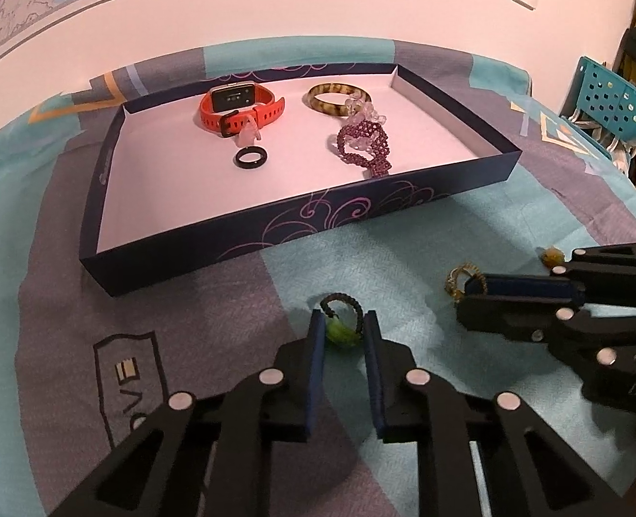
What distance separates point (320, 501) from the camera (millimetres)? Roughly 85 millimetres.
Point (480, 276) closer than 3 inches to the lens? Nope.
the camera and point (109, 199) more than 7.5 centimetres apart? Yep.
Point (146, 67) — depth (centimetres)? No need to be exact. Around 24 centimetres.
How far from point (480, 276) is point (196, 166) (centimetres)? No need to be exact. I get 19 centimetres.
